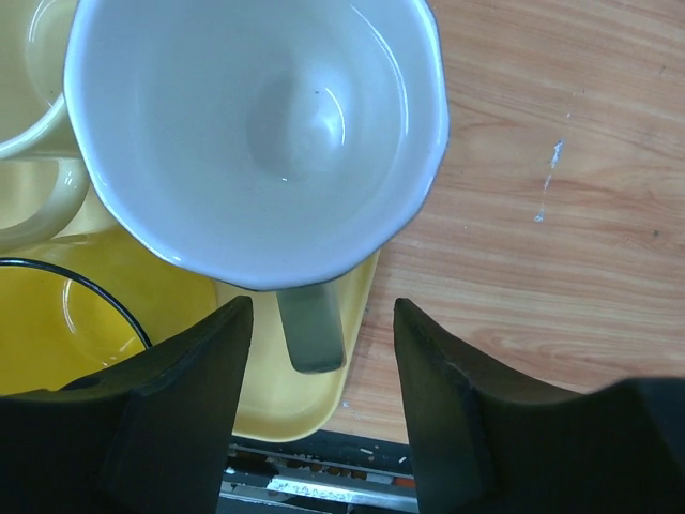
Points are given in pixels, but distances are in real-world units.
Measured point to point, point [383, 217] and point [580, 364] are two hundred one millimetres apart.
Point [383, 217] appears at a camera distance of ninety-six millimetres.
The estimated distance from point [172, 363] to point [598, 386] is two hundred forty-five millimetres.
